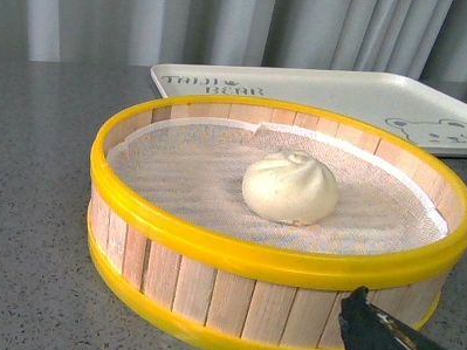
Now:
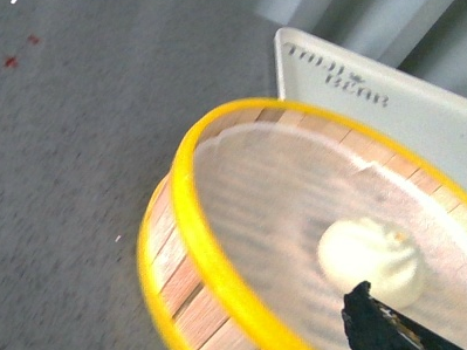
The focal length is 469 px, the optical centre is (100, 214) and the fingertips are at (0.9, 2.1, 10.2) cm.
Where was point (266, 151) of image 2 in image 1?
[172, 145]
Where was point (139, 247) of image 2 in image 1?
[92, 252]
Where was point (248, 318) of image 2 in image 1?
[196, 243]
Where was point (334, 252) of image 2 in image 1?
[253, 188]
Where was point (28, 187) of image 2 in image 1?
out of view
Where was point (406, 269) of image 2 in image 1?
[315, 177]
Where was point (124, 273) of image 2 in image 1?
[87, 278]
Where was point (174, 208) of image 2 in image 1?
[102, 194]
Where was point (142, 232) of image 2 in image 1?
[90, 240]
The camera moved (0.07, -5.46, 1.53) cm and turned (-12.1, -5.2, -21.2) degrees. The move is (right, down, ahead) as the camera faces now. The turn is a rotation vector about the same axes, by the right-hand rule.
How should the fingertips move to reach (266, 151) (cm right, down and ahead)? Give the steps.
Same point in image 1: (172, 145)
Lens distortion: small
With the camera's turn undone = (172, 145) rotated by (12.1, 5.2, 21.2) degrees = (261, 81)
Parallax in y = 81 - 151 = -70 px
Pixels from centre = 81 - 214 = -133 px
Depth = (focal length * move down - pixels from centre * move ahead) / parallax = (469 * (-5.46) - (-133) * 1.53) / (-70) = (-2560.74 - (-203.49)) / (-70) = -2357.25 / (-70) = 33.7 cm
Right of the camera = (x - centre x) * depth / focal length = (266 - 100) * 33.7 / 469 = 11.9 cm
Down from the camera = (y - centre y) * depth / focal length = (151 - 214) * 33.7 / 469 = -4.5 cm
From the fingertips = (right, down, depth) - fingertips = (11.9, -4.5, 33.7) - (0.9, 2.1, 10.2) = (11.0, -6.6, 23.5) cm
Between the fingers? no
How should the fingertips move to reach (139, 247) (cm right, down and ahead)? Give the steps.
Same point in image 1: (92, 252)
Lens distortion: small
With the camera's turn undone = (92, 252) rotated by (12.1, 5.2, 21.2) degrees = (139, 157)
Parallax in y = 157 - 247 = -90 px
Pixels from centre = 157 - 214 = -57 px
Depth = (focal length * move down - pixels from centre * move ahead) / parallax = (469 * (-5.46) - (-57) * 1.53) / (-90) = (-2560.74 - (-87.21)) / (-90) = -2473.53 / (-90) = 27.5 cm
Right of the camera = (x - centre x) * depth / focal length = (139 - 100) * 27.5 / 469 = 2.3 cm
Down from the camera = (y - centre y) * depth / focal length = (247 - 214) * 27.5 / 469 = 1.9 cm
From the fingertips = (right, down, depth) - fingertips = (2.3, 1.9, 27.5) - (0.9, 2.1, 10.2) = (1.4, -0.2, 17.3) cm
Between the fingers? no
